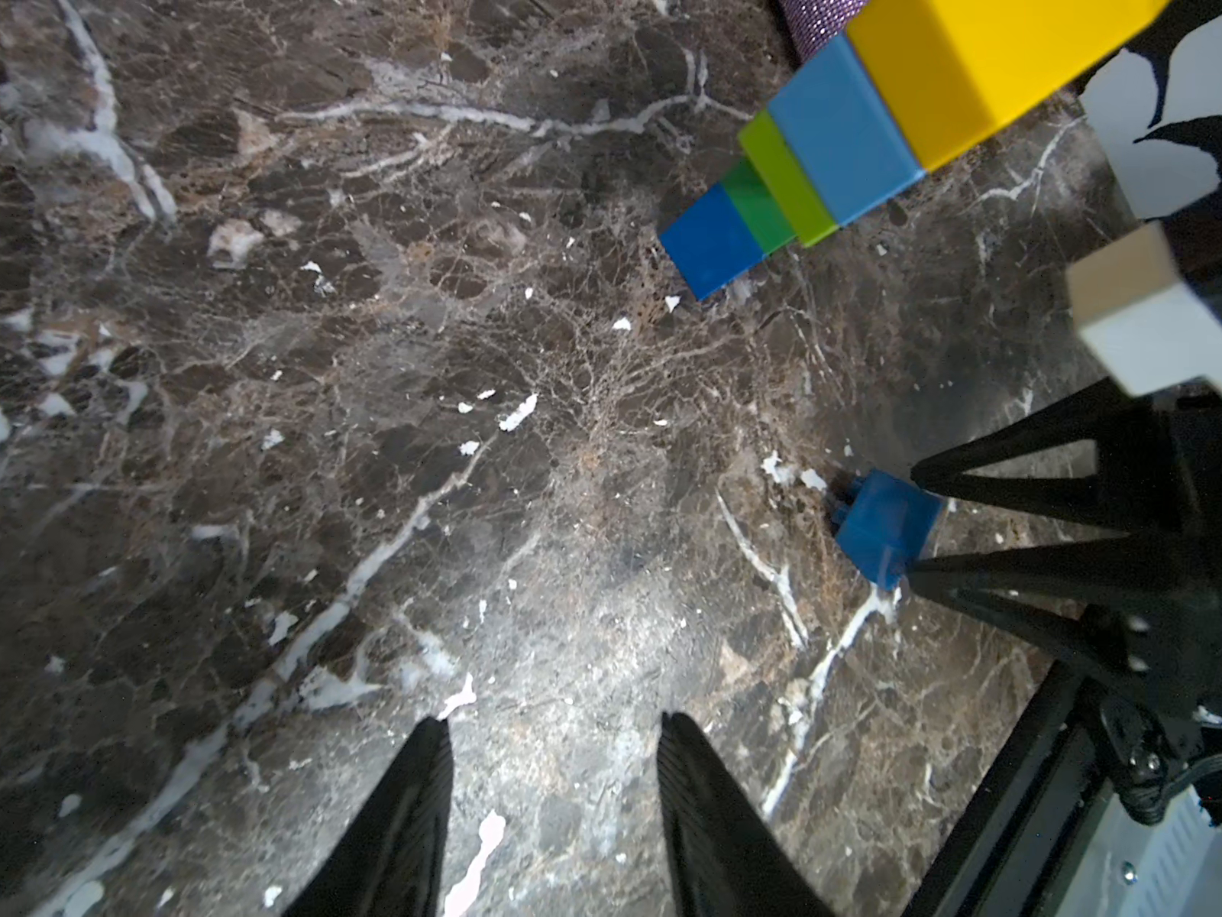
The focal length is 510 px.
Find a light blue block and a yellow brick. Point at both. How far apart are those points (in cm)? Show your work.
Light blue block: pixel (832, 116), depth ≈ 10.8 cm
Yellow brick: pixel (964, 62), depth ≈ 8.9 cm
Offset in the image plane ≈ 1.3 cm
Depth offset = 10.8 − 8.9 = 1.9 cm
Distance = √(offset in the image plane² + depth offset²) = √(1.3² + 1.9²) = 2.3 cm
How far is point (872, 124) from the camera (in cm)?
10.4
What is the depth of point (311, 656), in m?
0.149
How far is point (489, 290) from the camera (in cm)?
18.9
